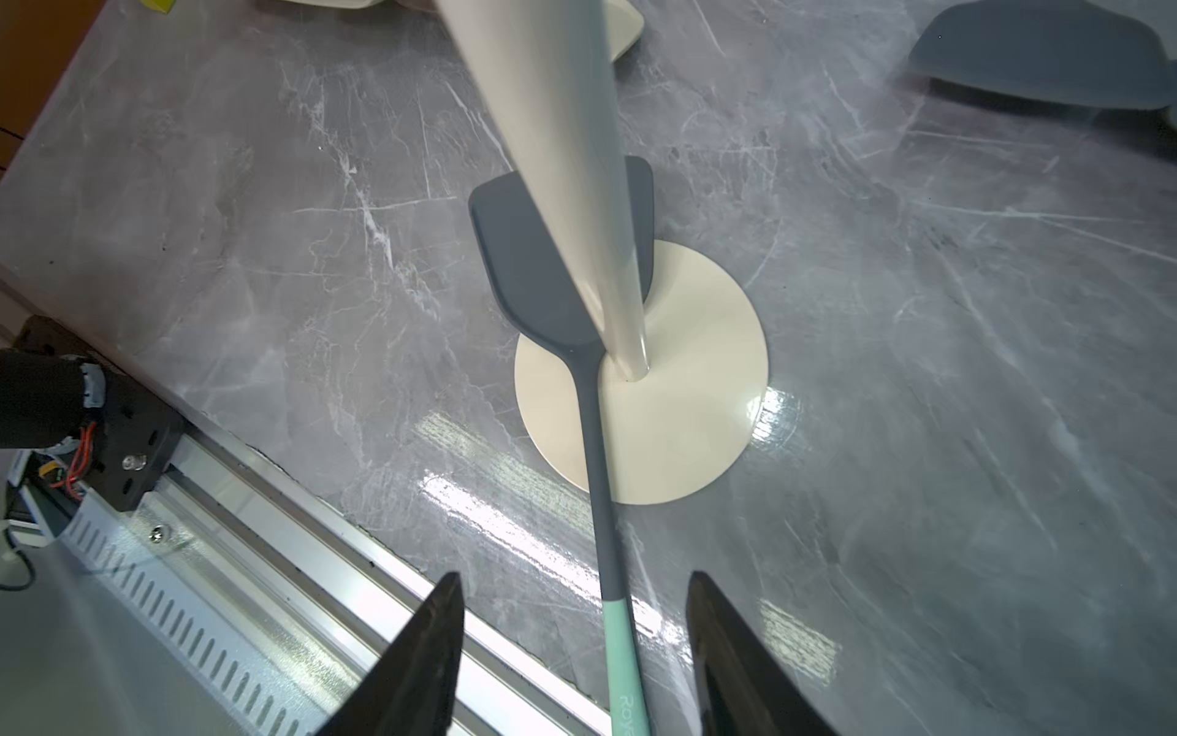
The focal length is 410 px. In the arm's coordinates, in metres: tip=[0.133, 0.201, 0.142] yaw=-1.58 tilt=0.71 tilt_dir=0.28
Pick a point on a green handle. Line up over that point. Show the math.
Green handle: at (627, 703)
Going straight down, the gripper lands at: (636, 516)
Gap right in the image ≈ -0.005 m
Gap up in the image ≈ -0.079 m
Image right, in the arm's axes = (cos(yaw), sin(yaw)) = (cos(-1.58), sin(-1.58)) = (-0.009, -1.000)
Image up, in the arm's axes = (-sin(yaw), cos(yaw)) = (1.000, -0.009)
Move = gap right × image right + gap up × image up = -0.005 × (-0.009, -1.000) + (-0.079) × (1.000, -0.009) = (-0.079, 0.006) m
Target = tip + move = (0.133, 0.201) + (-0.079, 0.006) = (0.054, 0.207) m
Length of the move = √((-0.079)² + 0.006²) = 0.079 m
Lined up already (within 0.02 m)? 0.079 ≥ 0.02, so no
